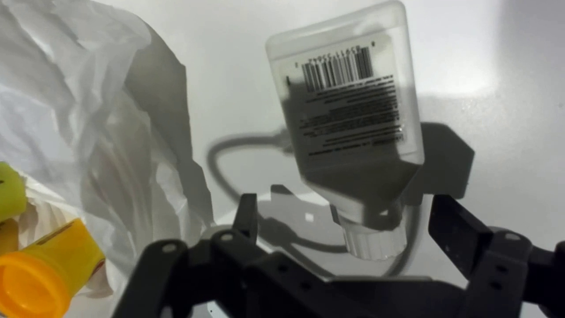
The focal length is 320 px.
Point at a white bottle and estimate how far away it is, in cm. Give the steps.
Position in the image: (340, 60)
Edges: (295, 154), (419, 121)
Size in pixels = sqrt((419 - 295)^2 + (154 - 121)^2) = 128 px
Actual size ≈ 5.4 cm
Distance = focal length * actual size / size in pixels = 320 * 5.4 / 128 = 13.5 cm
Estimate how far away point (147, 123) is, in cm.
16.4
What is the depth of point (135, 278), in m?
0.093
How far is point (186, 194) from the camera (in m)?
0.211
